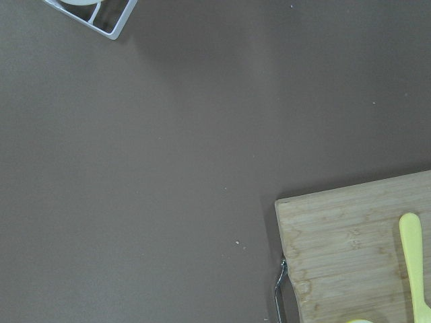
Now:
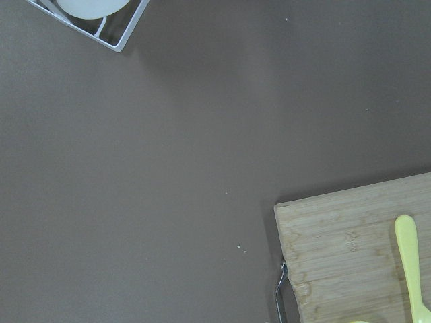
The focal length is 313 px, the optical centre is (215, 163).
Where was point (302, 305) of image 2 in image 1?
[301, 303]
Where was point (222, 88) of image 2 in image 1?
[222, 78]
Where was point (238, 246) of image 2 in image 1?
[237, 242]
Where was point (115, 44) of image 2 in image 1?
[110, 31]
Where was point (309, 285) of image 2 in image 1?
[309, 283]
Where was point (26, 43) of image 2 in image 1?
[16, 29]
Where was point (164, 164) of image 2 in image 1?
[162, 158]
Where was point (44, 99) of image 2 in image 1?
[36, 89]
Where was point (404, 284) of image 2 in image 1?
[406, 282]
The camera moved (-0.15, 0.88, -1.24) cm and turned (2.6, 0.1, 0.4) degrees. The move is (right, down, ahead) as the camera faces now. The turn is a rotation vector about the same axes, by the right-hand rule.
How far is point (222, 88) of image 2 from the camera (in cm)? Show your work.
Same point in image 1: (222, 78)
Lens distortion: small
Corrected for the turn = (222, 78) rotated by (-2.6, -0.1, -0.4) degrees = (221, 93)
Parallax in y = 93 - 88 = 5 px, too small to triangulate
Estimated depth ≈ 34.6 cm
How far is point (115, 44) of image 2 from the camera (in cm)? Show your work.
Same point in image 1: (110, 31)
Lens distortion: small
Corrected for the turn = (110, 31) rotated by (-2.6, -0.1, -0.4) degrees = (110, 48)
Parallax in x = 110 - 115 = -5 px, too small to triangulate
Estimated depth ≈ 34.2 cm
